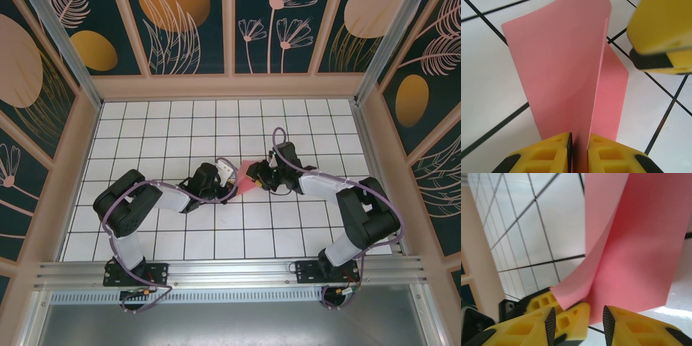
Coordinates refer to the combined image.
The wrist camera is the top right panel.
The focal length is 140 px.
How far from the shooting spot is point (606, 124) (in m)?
0.126

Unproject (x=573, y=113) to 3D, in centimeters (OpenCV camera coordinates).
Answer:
(-0.2, 2.2, 11.9)

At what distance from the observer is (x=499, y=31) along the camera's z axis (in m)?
0.136

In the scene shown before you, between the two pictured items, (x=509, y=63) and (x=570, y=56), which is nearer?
(x=509, y=63)

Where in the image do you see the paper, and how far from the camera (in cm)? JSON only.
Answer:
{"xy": [566, 72], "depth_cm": 13.5}

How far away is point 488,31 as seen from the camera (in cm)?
13.3

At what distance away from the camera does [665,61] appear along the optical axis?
90 millimetres

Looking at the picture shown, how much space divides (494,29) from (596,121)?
0.420 ft

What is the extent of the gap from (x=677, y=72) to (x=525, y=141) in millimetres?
122

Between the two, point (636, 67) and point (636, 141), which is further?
point (636, 141)

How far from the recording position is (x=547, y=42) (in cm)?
14.5

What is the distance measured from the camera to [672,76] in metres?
0.180

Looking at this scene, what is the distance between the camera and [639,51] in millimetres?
63

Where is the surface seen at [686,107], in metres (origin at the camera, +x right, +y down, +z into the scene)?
(0.128, 0.023, 0.163)

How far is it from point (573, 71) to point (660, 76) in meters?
0.110

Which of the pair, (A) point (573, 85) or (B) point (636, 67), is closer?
(B) point (636, 67)

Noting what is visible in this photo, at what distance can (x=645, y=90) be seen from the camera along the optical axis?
156 mm

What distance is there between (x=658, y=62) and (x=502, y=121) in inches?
4.56
